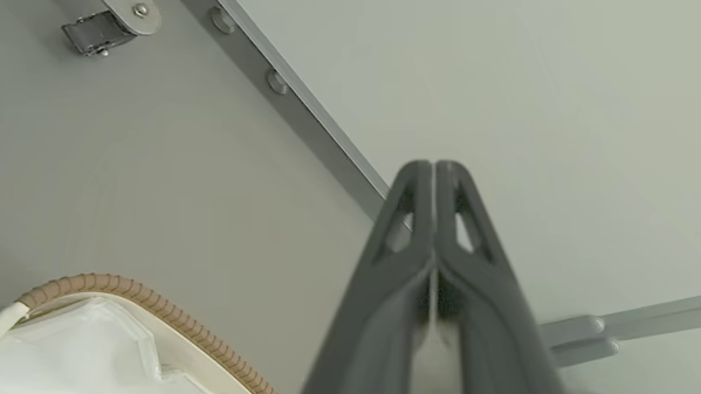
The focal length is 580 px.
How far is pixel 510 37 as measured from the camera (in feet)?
1.914

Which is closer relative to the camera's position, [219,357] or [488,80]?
[219,357]

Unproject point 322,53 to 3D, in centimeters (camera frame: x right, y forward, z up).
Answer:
(-3.1, 66.5, 16.9)

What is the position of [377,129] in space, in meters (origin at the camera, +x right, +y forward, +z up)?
(0.036, 0.722, 0.087)

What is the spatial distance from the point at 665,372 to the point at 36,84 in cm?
96.6

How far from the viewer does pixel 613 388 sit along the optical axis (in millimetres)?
973

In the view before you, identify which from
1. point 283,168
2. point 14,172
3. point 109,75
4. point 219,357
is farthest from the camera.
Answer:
point 283,168

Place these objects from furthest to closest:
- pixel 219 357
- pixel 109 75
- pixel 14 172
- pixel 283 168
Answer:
pixel 283 168
pixel 109 75
pixel 14 172
pixel 219 357

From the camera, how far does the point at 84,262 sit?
1.734 feet

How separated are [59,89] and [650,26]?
572mm

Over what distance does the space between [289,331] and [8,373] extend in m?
0.331

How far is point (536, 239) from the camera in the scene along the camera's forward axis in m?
0.780

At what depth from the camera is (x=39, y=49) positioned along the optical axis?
1.786 ft

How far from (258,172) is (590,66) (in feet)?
1.333

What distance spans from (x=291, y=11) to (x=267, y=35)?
4.9cm

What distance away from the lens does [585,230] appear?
747mm

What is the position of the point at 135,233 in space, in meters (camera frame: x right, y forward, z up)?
(-0.202, 0.572, -0.033)

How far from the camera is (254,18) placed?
25.85 inches

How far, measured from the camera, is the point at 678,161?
632 millimetres

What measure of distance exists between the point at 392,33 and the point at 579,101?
22.4 centimetres

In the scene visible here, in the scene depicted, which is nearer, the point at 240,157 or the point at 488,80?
the point at 488,80

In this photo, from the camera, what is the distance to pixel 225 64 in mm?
725

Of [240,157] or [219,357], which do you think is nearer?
[219,357]
